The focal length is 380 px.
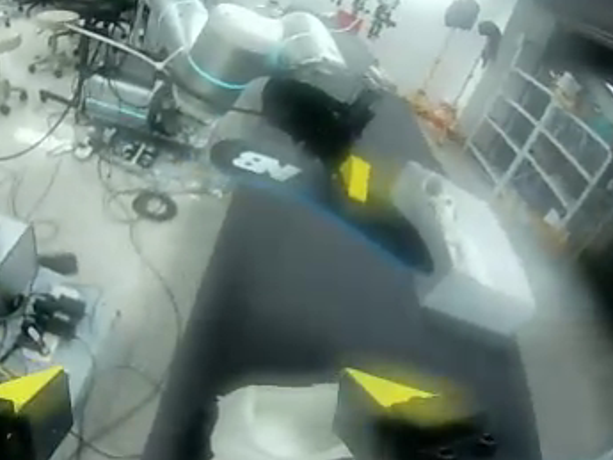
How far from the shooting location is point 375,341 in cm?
55.3

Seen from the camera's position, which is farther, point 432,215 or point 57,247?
point 57,247

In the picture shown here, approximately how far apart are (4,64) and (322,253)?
296.3 cm

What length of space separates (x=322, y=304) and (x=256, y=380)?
175 millimetres

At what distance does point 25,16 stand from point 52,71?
1.797m

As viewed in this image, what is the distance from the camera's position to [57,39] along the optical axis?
7.726 feet

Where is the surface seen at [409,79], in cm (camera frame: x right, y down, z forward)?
(150.5, -201.6, 473.1)

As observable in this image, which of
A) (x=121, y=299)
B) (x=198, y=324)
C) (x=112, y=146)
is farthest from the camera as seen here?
(x=112, y=146)

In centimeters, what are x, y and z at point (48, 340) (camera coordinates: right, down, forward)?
(-72.1, 32.4, 85.4)

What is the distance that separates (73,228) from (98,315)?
0.509 m

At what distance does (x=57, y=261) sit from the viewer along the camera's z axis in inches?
44.74

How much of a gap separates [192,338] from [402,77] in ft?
16.535

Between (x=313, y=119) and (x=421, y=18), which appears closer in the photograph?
(x=313, y=119)

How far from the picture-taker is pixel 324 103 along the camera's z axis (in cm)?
37.6

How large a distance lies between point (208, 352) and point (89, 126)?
1.917 meters

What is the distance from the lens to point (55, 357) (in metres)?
0.841

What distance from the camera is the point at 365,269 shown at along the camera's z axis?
669mm

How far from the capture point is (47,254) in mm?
1159

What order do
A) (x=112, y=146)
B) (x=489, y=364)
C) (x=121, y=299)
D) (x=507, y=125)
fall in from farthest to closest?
1. (x=507, y=125)
2. (x=112, y=146)
3. (x=121, y=299)
4. (x=489, y=364)

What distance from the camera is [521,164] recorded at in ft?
13.124

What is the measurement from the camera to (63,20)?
6.086 ft

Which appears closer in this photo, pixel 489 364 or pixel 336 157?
pixel 336 157

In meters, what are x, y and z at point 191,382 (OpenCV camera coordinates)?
(-0.122, 0.172, 0.380)
